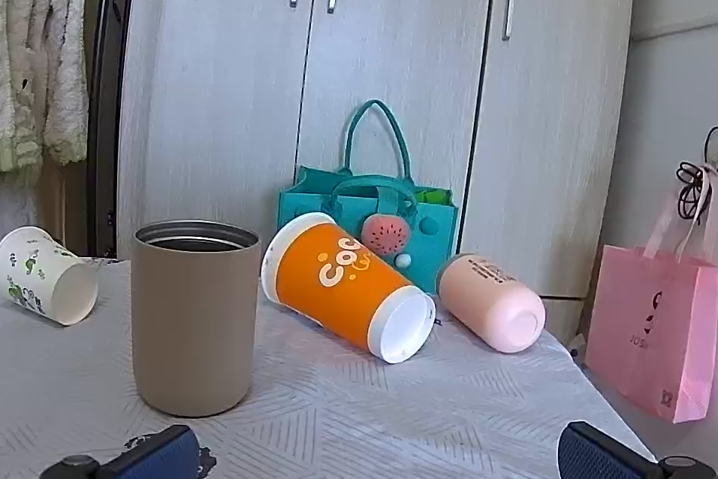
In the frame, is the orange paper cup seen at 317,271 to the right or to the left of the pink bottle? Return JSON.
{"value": "left"}
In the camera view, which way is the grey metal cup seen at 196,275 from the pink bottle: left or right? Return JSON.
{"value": "left"}
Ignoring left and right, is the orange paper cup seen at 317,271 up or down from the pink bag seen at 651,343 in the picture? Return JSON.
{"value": "up"}
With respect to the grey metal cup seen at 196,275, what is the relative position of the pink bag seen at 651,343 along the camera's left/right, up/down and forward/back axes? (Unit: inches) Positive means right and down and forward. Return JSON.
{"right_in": 23.3, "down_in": 3.4, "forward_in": 24.9}
